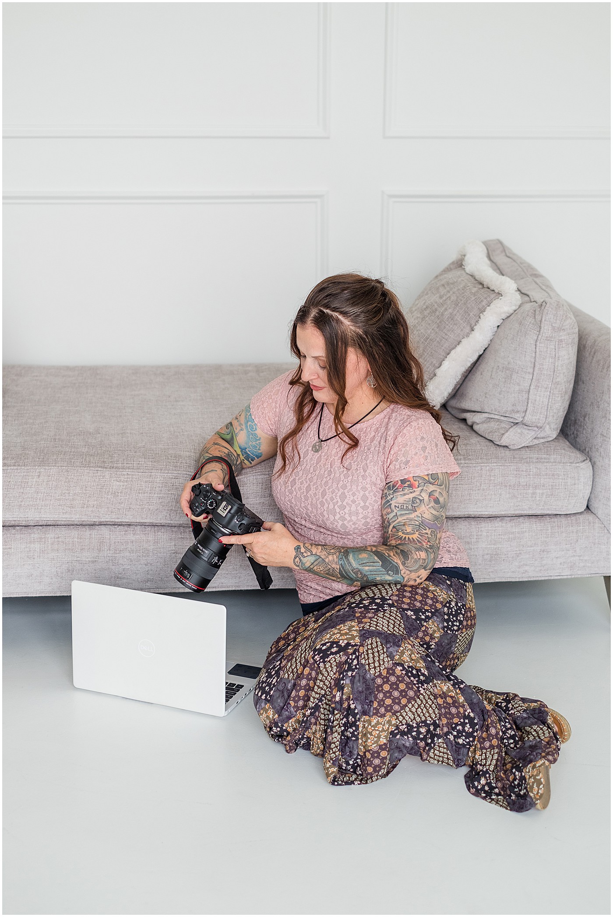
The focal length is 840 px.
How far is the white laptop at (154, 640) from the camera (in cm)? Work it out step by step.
Edge pixels: (72, 631), (260, 668)
Actual size ≈ 39.6 cm
Apparent size = √((260 − 72)² + (668 − 631)²) = 192 px
Depth = focal length × actual size / apparent size = 840 × 39.6 / 192 = 173.2 cm
